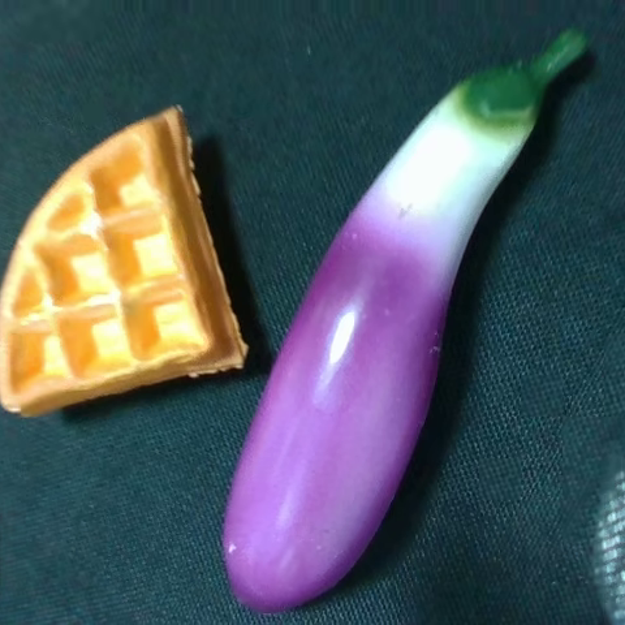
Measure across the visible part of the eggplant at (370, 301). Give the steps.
Physical size: about 4.2 cm
Edge pixels: (314, 278), (442, 332)
Size in the image = sqrt((442 - 314)^2 + (332 - 278)^2) = 139 px
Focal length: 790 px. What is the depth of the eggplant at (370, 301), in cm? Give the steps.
Distance from the camera = focal length * physical size / size in the image = 790 * 4.2 / 139 = 23.9 cm
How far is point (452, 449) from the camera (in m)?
0.268
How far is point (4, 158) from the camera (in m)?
0.297
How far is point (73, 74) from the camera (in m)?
0.289
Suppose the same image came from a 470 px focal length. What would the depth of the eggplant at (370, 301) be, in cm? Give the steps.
Distance from the camera = focal length * physical size / size in the image = 470 * 4.2 / 139 = 14.2 cm
